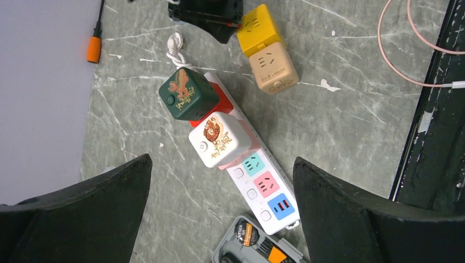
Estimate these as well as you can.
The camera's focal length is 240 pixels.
Does the socket at column 273, row 69 stretch wider than 4.3 in?
(A) No (B) Yes
=> A
Which is farther from the spot the photo was taken from, the dark green plug cube at column 189, row 97 or the power strip at column 262, row 182?
(A) the power strip (B) the dark green plug cube
=> A
